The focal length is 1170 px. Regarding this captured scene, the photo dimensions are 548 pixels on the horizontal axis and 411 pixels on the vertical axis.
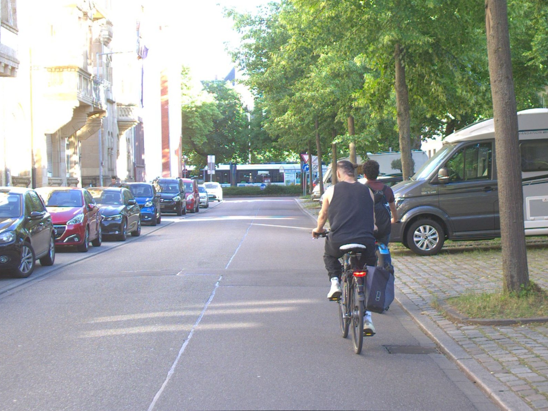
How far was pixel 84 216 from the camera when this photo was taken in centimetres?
2622

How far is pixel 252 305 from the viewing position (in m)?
14.4

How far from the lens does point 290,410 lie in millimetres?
8085

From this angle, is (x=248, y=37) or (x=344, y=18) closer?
(x=344, y=18)

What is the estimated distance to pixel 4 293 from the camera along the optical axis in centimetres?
1680

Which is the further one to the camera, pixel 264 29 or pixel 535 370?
pixel 264 29

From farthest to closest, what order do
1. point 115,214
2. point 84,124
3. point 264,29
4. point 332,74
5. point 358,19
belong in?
point 84,124, point 264,29, point 332,74, point 115,214, point 358,19

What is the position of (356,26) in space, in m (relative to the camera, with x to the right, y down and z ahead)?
(1.90, -4.13, 27.21)

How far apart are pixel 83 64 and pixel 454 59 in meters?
17.2

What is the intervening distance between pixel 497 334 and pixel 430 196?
35.0 feet

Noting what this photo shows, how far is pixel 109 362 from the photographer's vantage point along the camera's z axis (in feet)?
33.3

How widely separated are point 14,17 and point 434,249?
12867 mm

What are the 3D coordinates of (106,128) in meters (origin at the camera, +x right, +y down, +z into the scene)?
(-6.54, -2.96, 45.84)

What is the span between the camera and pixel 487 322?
39.6 feet

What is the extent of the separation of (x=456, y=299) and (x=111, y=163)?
3768 cm

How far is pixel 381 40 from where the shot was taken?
2416cm

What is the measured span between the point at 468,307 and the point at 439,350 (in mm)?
2096

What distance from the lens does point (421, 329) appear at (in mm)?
12473

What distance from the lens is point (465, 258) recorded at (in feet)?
69.9

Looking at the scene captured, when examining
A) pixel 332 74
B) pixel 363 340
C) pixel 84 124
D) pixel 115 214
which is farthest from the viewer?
pixel 84 124

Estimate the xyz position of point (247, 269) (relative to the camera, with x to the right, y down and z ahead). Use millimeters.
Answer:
(-447, 1071, 19708)

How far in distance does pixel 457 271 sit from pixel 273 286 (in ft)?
10.6
